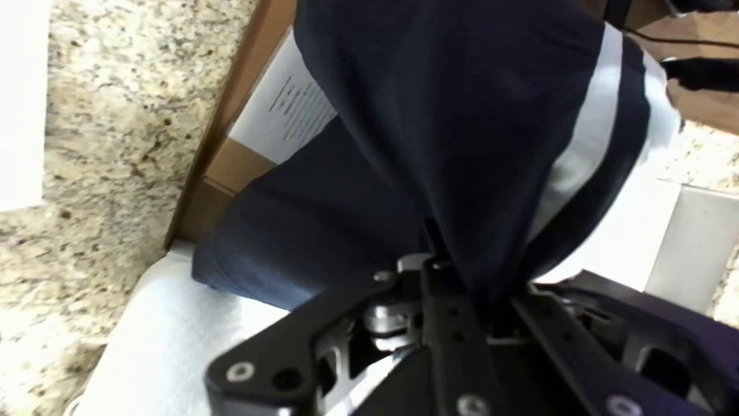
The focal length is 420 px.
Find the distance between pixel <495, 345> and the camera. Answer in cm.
~9.6 centimeters.

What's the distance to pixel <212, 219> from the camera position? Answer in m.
~0.470 meters.

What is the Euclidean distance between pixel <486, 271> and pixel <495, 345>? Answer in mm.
~24 millimeters.

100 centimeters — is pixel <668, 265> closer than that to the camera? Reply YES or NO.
YES.

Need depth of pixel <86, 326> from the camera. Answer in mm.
~462 millimeters.

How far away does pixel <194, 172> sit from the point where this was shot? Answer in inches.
~17.8 inches.

